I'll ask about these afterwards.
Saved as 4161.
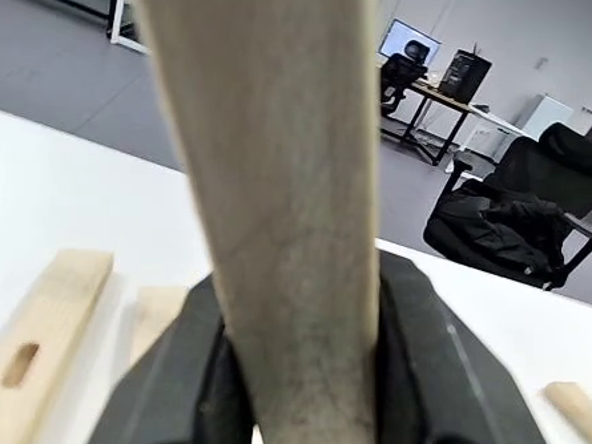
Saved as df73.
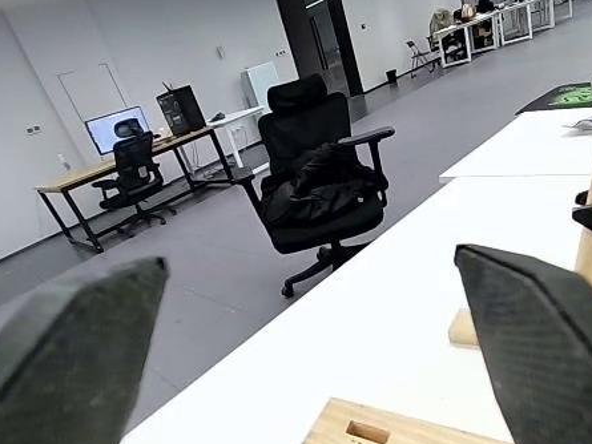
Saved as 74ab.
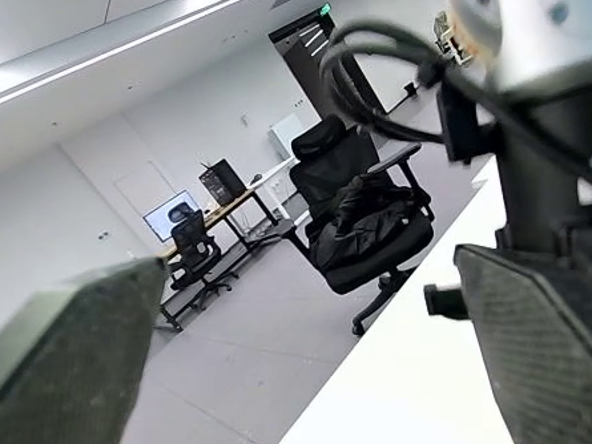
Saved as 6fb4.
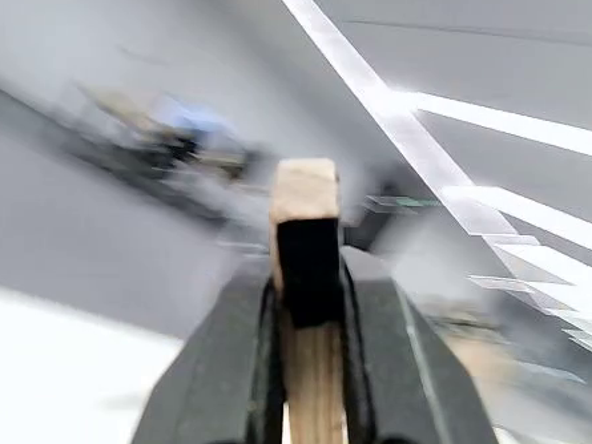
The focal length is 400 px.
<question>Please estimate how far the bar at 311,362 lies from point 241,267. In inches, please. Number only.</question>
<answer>1.0</answer>
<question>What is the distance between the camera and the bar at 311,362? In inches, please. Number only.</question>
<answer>3.2</answer>
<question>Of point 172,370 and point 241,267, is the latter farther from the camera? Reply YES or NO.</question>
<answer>YES</answer>
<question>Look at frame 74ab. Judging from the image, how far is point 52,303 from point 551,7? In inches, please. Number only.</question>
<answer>5.8</answer>
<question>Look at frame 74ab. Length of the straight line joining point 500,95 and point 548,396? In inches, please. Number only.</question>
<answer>4.2</answer>
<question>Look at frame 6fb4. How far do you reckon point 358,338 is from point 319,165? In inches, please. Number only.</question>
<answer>1.7</answer>
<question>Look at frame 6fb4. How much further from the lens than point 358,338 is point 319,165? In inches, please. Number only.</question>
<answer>1.1</answer>
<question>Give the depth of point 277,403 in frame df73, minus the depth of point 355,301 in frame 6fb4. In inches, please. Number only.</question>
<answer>12.2</answer>
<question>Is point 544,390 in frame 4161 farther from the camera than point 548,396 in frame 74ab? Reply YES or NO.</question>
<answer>YES</answer>
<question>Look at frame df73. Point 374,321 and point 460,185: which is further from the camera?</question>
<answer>point 460,185</answer>
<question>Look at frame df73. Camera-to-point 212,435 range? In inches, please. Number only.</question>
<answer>14.3</answer>
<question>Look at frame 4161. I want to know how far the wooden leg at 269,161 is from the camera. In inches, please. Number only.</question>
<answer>2.1</answer>
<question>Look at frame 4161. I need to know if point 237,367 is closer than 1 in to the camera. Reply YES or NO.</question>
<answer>NO</answer>
